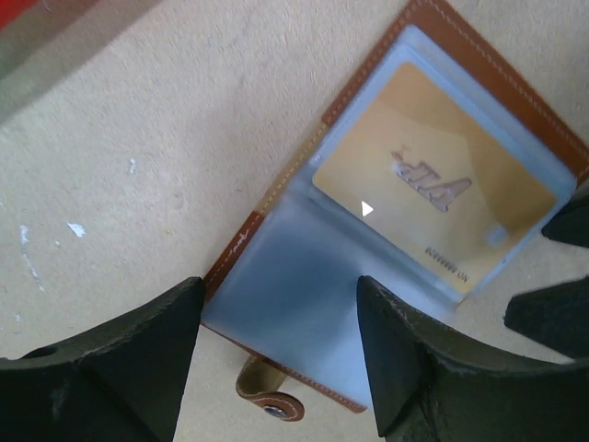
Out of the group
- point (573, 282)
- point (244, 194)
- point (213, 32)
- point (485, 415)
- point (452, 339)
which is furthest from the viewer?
point (244, 194)

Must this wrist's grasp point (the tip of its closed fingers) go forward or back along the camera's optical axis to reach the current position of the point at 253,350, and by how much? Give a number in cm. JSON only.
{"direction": "forward", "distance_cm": 2.1}

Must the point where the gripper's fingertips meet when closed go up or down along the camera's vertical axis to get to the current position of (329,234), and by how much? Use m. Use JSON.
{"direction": "up", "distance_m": 0.021}

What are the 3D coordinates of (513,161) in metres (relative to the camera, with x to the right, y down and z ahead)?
(0.083, -0.024, 0.136)

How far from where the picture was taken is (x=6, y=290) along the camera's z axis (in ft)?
0.505

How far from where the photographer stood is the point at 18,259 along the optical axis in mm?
149

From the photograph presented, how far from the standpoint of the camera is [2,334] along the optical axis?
16.1 centimetres

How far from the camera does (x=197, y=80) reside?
0.431 feet

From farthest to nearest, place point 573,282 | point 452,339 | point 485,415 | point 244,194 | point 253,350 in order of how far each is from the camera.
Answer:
1. point 253,350
2. point 244,194
3. point 573,282
4. point 452,339
5. point 485,415

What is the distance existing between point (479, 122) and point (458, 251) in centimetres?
5.2

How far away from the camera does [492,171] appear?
0.449 ft

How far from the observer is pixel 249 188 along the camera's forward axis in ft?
0.478

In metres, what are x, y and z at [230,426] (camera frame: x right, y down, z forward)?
(-0.036, 0.107, 0.187)

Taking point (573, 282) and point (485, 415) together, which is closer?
point (485, 415)

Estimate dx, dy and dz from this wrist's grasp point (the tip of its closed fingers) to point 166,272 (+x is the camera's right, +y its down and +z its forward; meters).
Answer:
(-0.050, -0.004, 0.008)

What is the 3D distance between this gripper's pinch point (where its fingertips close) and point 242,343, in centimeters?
3.1

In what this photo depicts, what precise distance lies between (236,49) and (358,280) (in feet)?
0.328

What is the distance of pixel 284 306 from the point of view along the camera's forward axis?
149 mm

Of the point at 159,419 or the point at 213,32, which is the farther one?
the point at 213,32

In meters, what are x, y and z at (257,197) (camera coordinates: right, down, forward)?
(-0.017, -0.011, 0.147)

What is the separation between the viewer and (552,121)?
0.143 meters

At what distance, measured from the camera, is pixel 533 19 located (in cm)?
13.2

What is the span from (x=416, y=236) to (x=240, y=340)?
0.280 feet

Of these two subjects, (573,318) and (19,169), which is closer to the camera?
(573,318)

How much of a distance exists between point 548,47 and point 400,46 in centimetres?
6.0

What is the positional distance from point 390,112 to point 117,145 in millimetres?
104

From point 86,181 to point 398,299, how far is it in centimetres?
12.6
